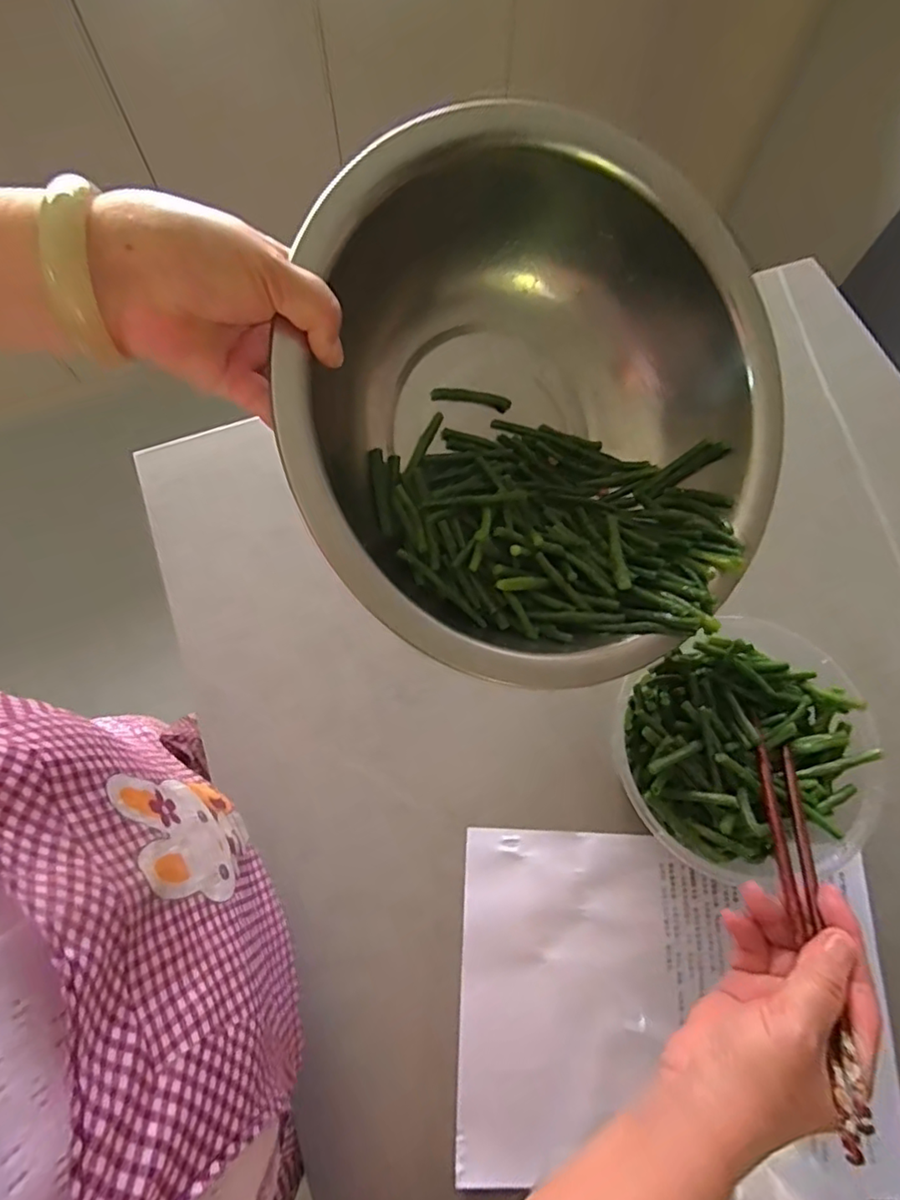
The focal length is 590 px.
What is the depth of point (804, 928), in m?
0.319
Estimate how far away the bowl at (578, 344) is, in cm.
37.4
